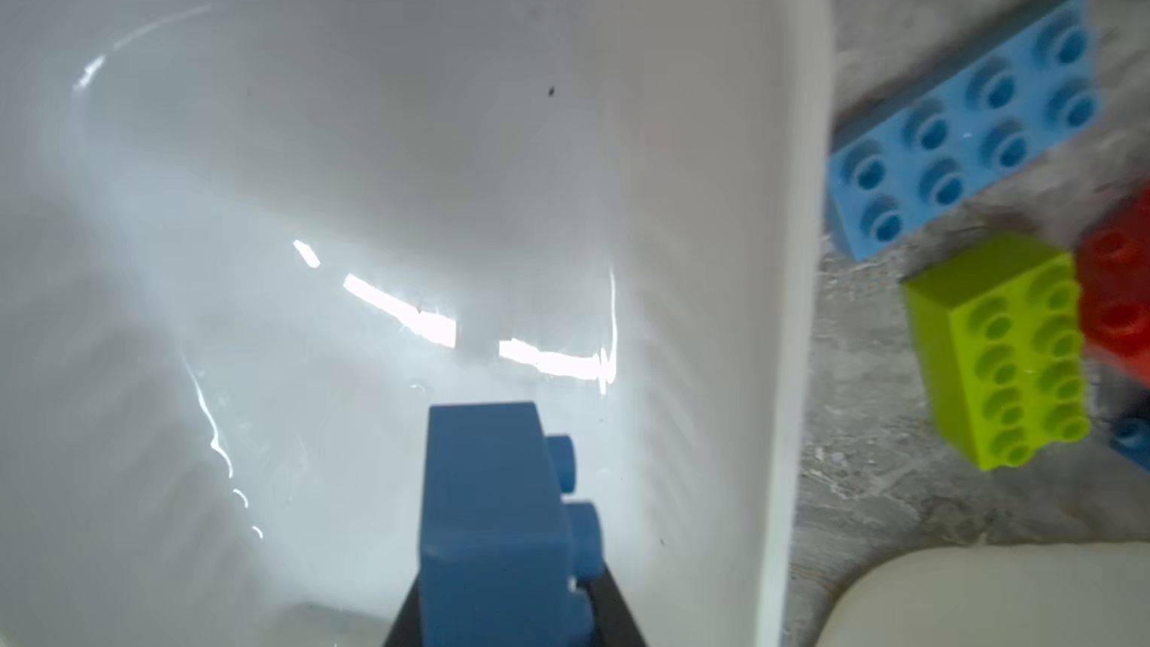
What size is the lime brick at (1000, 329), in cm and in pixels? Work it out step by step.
True size ≈ 6.3 cm
Edges: (980, 244), (1030, 456)
Size in the image = √((1030 − 980)² + (456 − 244)²) = 218 px
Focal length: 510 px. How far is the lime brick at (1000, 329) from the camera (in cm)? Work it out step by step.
Distance = focal length × true size / size in the image = 510 × 6.3 / 218 = 14.7 cm
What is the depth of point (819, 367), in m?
0.164
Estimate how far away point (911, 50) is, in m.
0.128
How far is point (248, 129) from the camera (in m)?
0.122
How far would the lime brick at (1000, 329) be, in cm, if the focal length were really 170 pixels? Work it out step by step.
Distance = focal length × true size / size in the image = 170 × 6.3 / 218 = 4.9 cm
